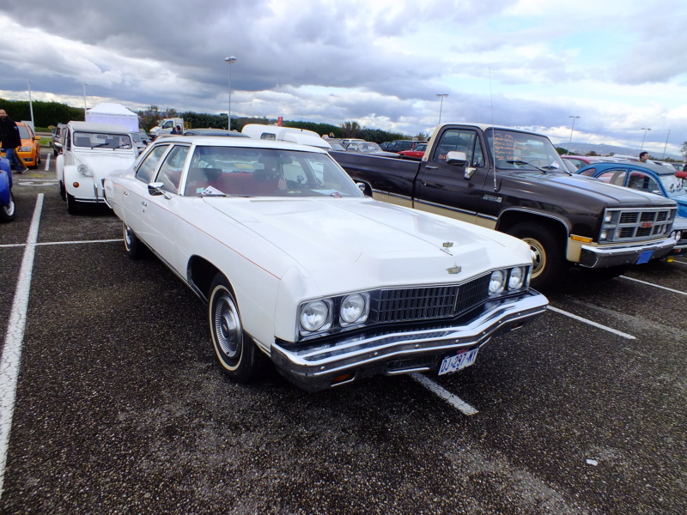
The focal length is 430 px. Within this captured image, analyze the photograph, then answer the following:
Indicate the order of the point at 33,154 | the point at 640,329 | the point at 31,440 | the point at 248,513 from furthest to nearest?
the point at 33,154 > the point at 640,329 > the point at 31,440 > the point at 248,513

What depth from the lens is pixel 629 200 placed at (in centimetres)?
478

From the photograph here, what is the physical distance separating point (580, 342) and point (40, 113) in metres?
55.6

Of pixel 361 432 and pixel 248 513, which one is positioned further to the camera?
pixel 361 432

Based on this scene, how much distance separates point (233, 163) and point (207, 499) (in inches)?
98.5

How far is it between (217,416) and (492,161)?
177 inches

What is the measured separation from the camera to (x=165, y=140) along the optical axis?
441cm

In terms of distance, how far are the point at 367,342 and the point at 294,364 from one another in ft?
1.29

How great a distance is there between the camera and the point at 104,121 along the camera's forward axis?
67.4 ft

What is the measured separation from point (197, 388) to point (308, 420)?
31.3 inches

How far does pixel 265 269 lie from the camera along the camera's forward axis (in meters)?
2.21

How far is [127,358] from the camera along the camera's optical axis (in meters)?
3.12

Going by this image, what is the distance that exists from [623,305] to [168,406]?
199 inches

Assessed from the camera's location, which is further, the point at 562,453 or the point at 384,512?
the point at 562,453

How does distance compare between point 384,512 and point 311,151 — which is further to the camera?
point 311,151

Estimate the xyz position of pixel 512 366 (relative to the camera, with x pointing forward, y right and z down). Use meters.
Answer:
(3.43, 1.33, 0.86)

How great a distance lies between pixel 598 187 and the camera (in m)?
5.12

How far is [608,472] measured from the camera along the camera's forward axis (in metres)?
2.33

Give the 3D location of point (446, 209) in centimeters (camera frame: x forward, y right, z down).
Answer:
(584, 139, -64)

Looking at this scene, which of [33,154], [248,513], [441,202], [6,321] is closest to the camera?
[248,513]

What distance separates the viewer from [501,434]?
2578 mm

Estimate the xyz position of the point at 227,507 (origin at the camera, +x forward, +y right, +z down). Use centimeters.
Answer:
(194, -52, 112)

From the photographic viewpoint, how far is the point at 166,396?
2.71 m
